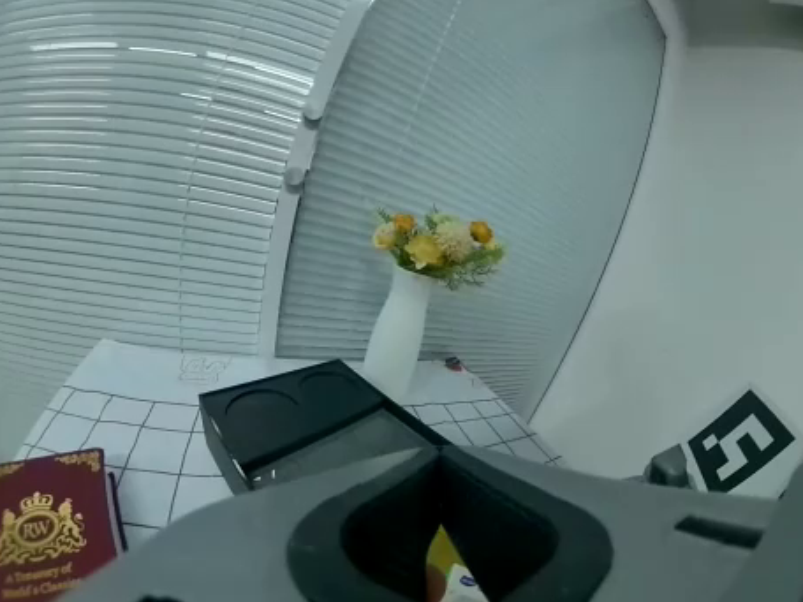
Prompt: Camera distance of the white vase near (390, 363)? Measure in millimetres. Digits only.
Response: 441

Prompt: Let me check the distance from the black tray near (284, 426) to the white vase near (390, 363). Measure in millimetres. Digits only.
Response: 217

